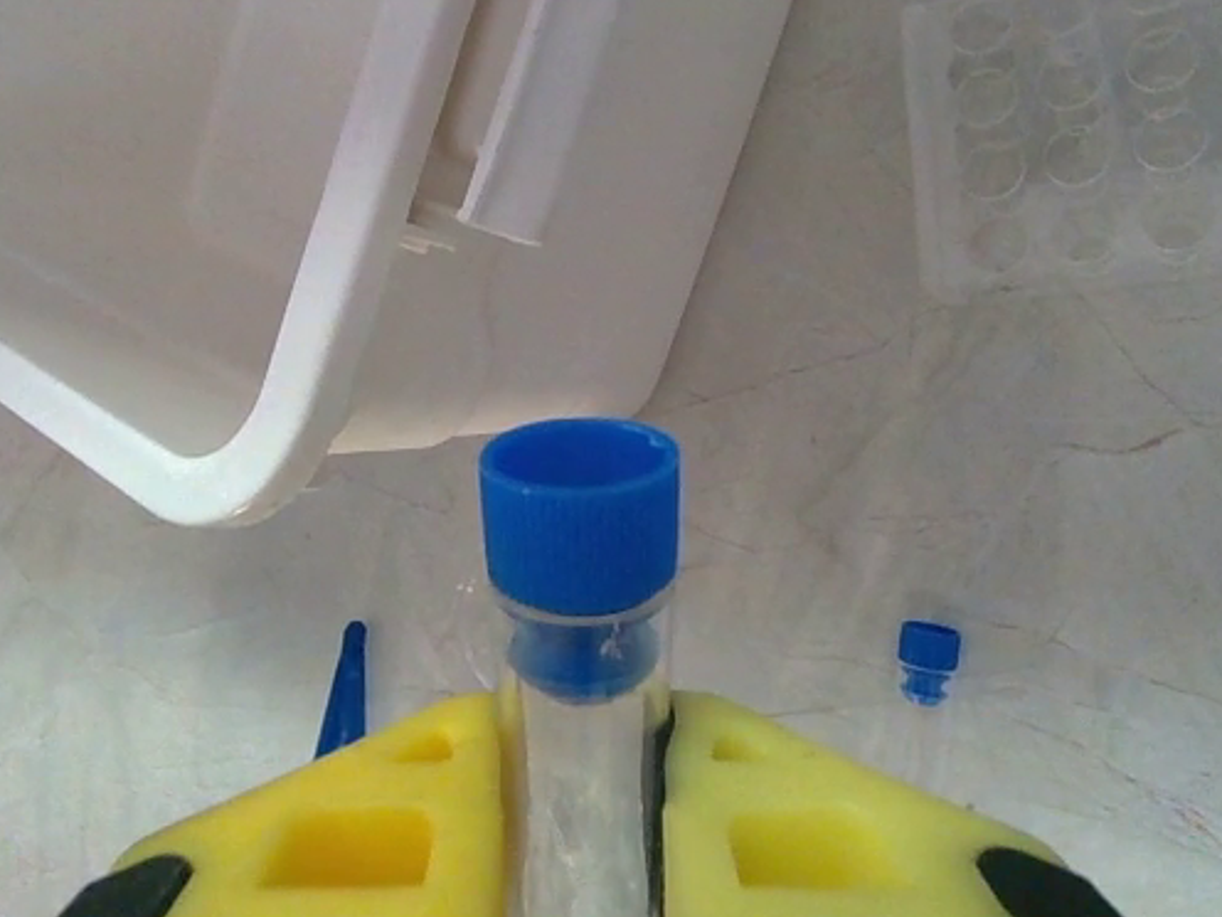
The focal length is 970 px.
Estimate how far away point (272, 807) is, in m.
0.069
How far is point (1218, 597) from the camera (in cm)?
23.3
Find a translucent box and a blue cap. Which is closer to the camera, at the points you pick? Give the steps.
Translucent box: at (284, 112), depth ≈ 43.4 cm
Blue cap: at (580, 506), depth ≈ 7.0 cm
Comparison: 7.0 < 43.4
Closer to the camera: blue cap
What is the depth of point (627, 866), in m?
0.078
